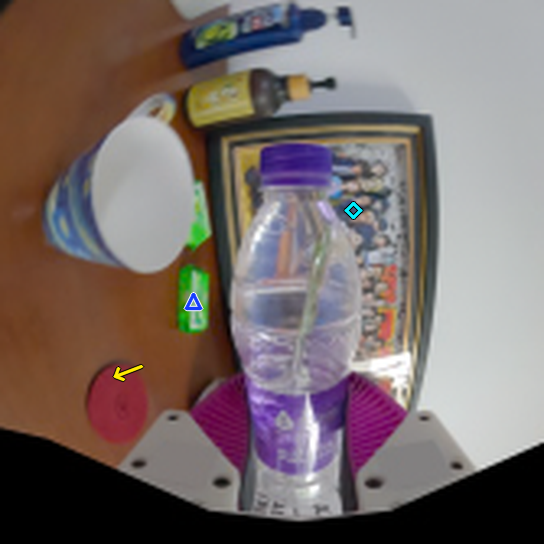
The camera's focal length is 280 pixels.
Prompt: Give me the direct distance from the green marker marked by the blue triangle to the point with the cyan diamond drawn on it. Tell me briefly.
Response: Somewhere around 10.3 in.

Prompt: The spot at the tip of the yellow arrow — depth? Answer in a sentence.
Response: The depth is 9.3 in.

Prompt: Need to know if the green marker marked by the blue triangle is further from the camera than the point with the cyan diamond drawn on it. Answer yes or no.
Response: no

